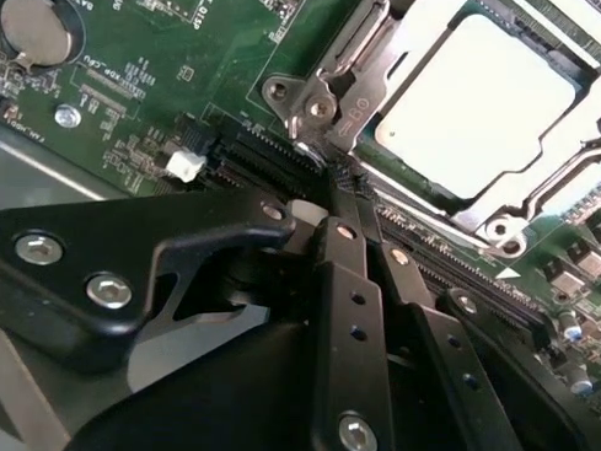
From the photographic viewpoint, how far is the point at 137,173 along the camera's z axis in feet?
0.55

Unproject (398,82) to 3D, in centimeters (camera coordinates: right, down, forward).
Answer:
(2.7, -3.9, 13.2)

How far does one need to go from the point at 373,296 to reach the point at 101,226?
0.05 metres

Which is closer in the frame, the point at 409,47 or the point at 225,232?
the point at 225,232

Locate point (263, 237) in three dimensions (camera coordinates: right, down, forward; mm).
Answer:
(-8, 3, 105)

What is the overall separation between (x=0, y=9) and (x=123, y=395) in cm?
12.7

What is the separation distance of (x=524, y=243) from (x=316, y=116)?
83 millimetres

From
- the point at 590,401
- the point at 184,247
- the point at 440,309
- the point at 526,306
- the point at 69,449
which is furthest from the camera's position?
the point at 590,401

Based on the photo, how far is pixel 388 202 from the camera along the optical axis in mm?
160

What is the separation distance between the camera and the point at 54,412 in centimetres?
6.3

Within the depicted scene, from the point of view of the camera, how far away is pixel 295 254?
112 mm

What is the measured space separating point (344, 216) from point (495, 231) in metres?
0.06

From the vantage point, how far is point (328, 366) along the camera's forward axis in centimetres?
7.2

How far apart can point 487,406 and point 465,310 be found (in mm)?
37

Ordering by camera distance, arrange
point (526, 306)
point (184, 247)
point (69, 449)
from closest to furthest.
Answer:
1. point (69, 449)
2. point (184, 247)
3. point (526, 306)

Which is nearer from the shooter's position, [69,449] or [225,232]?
[69,449]

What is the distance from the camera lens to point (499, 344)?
0.10 metres

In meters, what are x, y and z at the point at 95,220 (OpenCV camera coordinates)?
(-0.035, -0.001, 0.083)

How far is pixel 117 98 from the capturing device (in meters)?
0.15

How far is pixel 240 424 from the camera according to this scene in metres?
0.07

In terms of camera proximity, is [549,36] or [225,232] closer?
[225,232]

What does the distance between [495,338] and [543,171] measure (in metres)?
0.06

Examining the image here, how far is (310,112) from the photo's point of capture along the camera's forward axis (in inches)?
5.49
